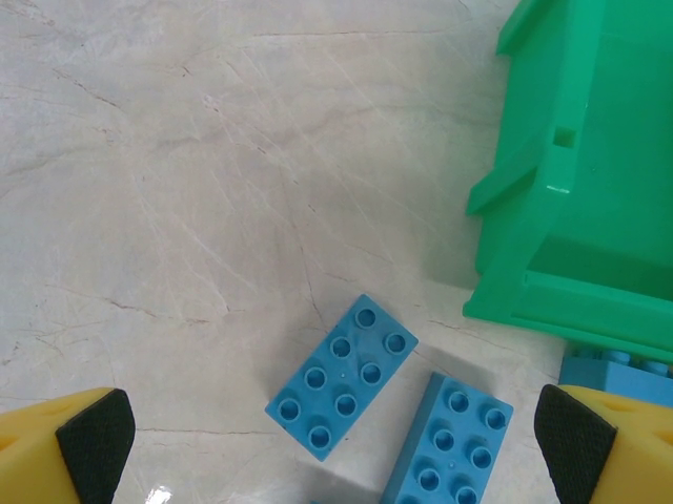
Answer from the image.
Quick check: width of the blue brick @ (349, 368) in mm?
Answer:
It measures about 30 millimetres.
How far is the blue brick @ (349, 368) from the blue lego @ (445, 462) in mm?
Answer:
Straight line: 54 millimetres.
Which is nearer to the camera, would you say: the blue lego @ (445, 462) or the green container?
Answer:
The blue lego is closest.
Length of the blue brick @ (349, 368) (longest side) in mm?
Answer:
Estimated 63 millimetres.
please estimate depth for the blue brick @ (349, 368)
Use mm.
Answer:
About 171 millimetres.
